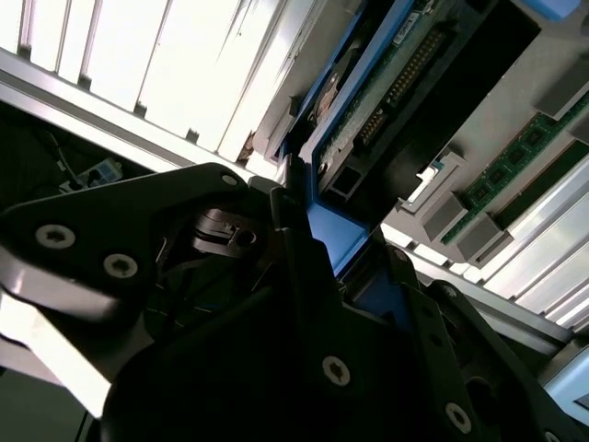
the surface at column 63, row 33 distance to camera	9 inches
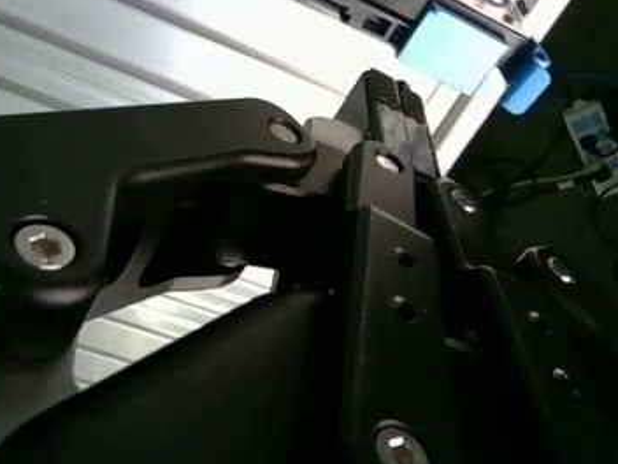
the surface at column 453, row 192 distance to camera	5 inches
